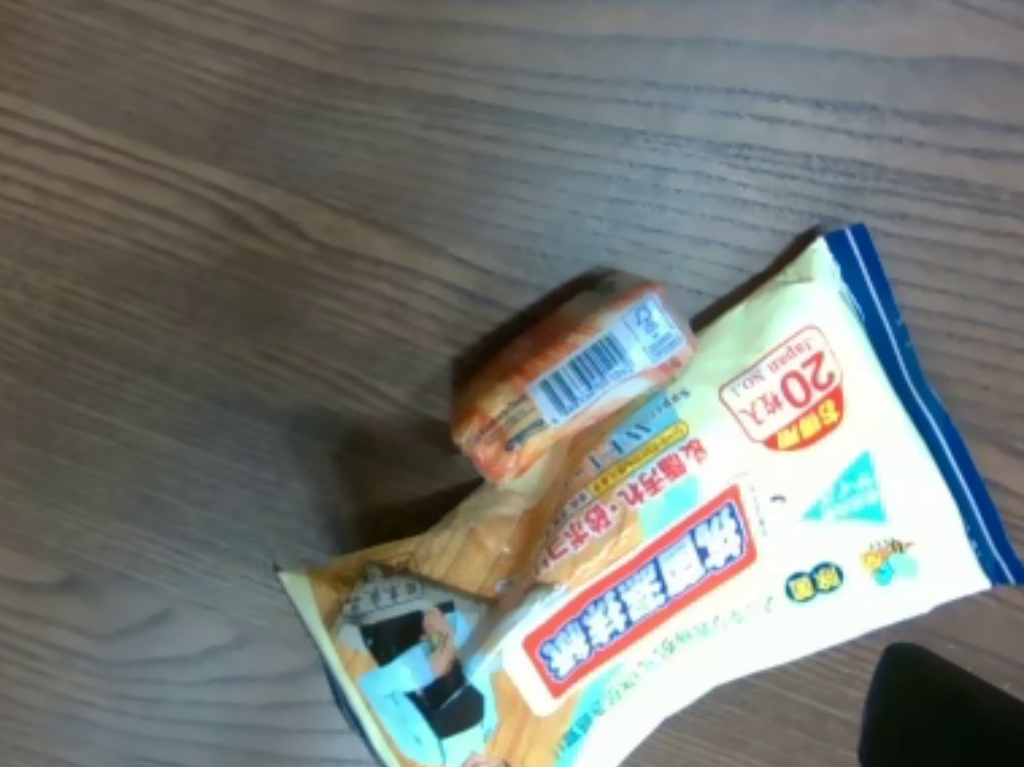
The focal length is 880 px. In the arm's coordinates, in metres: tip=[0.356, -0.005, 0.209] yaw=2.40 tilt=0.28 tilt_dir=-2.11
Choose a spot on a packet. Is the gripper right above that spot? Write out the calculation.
Packet: at (728, 511)
Going straight down, the gripper lands at: (421, 370)
Error right in the picture ~ 0.100 m
Error up in the picture ~ -0.038 m
Picture right, in the arm's axes = (cos(yaw), sin(yaw)) = (cos(2.40), sin(2.40)) = (-0.737, 0.675)
Picture up, in the arm's axes = (-sin(yaw), cos(yaw)) = (-0.675, -0.737)
Move = error right * picture right + error up * picture up = 0.100 * (-0.737, 0.675) + (-0.038) * (-0.675, -0.737) = (-0.048, 0.096) m
Target = tip + move = (0.356, -0.005) + (-0.048, 0.096) = (0.308, 0.091) m
Distance to move = sqrt((-0.048)**2 + 0.096**2) = 0.107 m
Lined up (within 0.02 m)? 0.107 >= 0.02, so no
